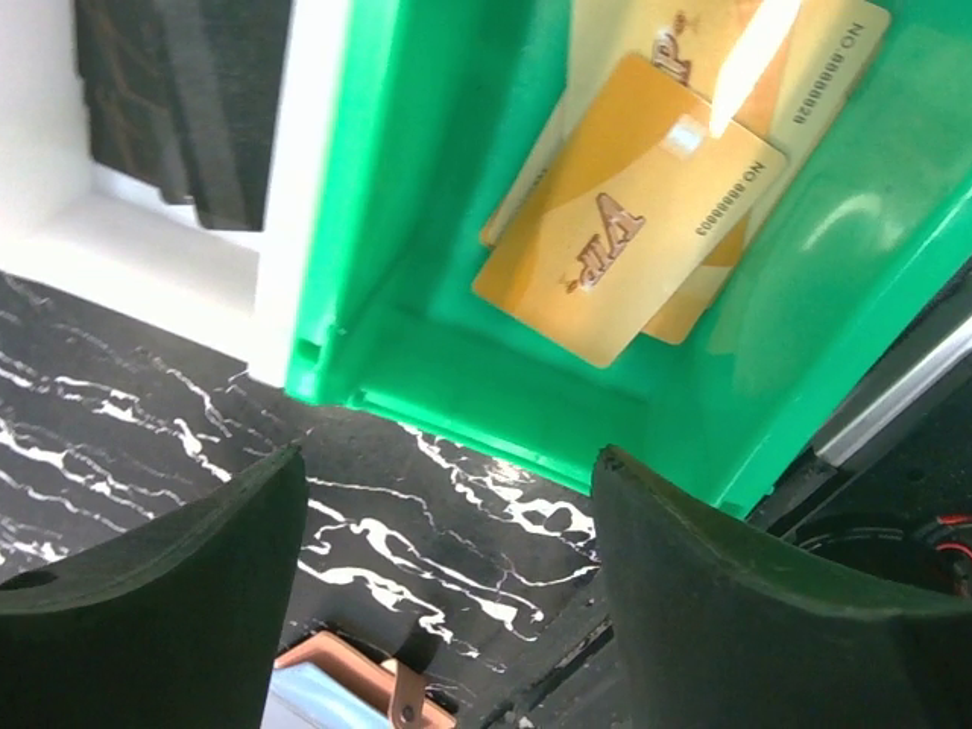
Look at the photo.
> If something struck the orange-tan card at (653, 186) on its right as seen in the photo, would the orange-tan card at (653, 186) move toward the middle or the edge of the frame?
The middle.
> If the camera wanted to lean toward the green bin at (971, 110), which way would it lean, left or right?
Right.
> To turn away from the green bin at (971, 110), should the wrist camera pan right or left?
Left.
